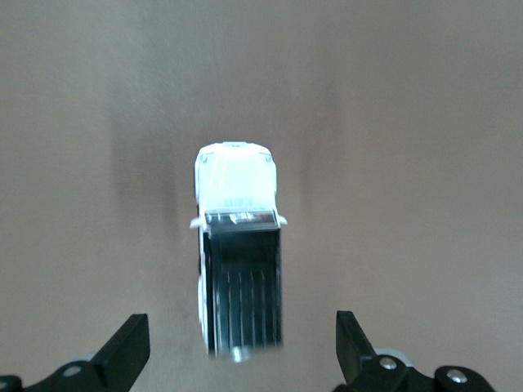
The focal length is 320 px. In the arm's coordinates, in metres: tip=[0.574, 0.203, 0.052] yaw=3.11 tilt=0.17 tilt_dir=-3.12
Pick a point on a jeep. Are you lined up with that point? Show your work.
Jeep: pixel (239, 261)
Where the gripper would land: (244, 319)
Gap right in the picture ≈ -0.003 m
Gap up in the picture ≈ 0.035 m
Picture right, in the arm's axes = (cos(yaw), sin(yaw)) = (cos(3.11), sin(3.11)) = (-1.000, 0.032)
Picture up, in the arm's axes = (-sin(yaw), cos(yaw)) = (-0.032, -1.000)
Move = gap right * picture right + gap up * picture up = -0.003 * (-1.000, 0.032) + 0.035 * (-0.032, -1.000) = (0.002, -0.035) m
Goal = tip + move = (0.574, 0.203) + (0.002, -0.035) = (0.576, 0.168) m
Length of the move = sqrt(0.002^2 + (-0.035)^2) = 0.035 m
Lined up (within 0.02 m)? 0.035 >= 0.02, so no
